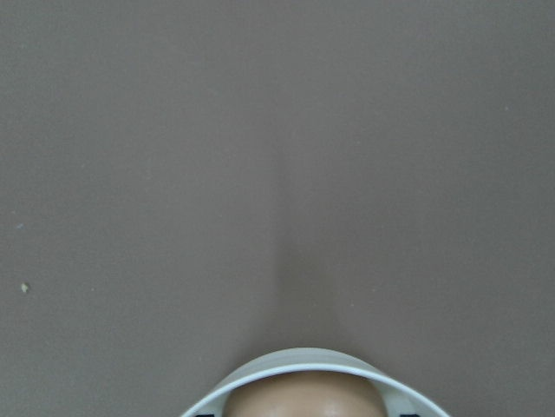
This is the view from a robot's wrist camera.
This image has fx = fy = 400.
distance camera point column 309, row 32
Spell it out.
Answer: One hundred sixty-seven millimetres
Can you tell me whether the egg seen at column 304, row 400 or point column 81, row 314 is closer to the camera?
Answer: The egg seen at column 304, row 400
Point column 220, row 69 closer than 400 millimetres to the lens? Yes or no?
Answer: Yes
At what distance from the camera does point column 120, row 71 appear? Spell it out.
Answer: One hundred sixty-seven millimetres
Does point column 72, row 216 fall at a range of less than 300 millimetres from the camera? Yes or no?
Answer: Yes
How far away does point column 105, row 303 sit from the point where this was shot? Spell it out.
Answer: One hundred seventy millimetres
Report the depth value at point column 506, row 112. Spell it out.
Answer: One hundred sixty-nine millimetres
